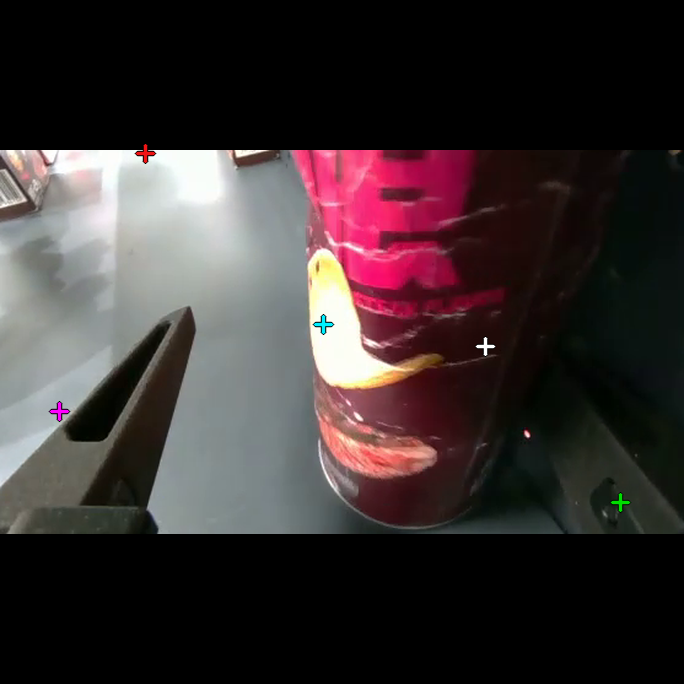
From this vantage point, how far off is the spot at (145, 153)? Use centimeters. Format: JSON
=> {"answer_cm": 40.6}
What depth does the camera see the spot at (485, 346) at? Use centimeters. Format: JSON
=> {"answer_cm": 7.9}
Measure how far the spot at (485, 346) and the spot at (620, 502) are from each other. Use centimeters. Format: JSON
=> {"answer_cm": 3.9}
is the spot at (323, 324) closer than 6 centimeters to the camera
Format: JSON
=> {"answer": false}
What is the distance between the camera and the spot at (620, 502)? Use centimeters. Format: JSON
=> {"answer_cm": 7.9}
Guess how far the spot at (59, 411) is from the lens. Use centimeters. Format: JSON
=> {"answer_cm": 19.0}
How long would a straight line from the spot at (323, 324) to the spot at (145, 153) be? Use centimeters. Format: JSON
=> {"answer_cm": 42.6}
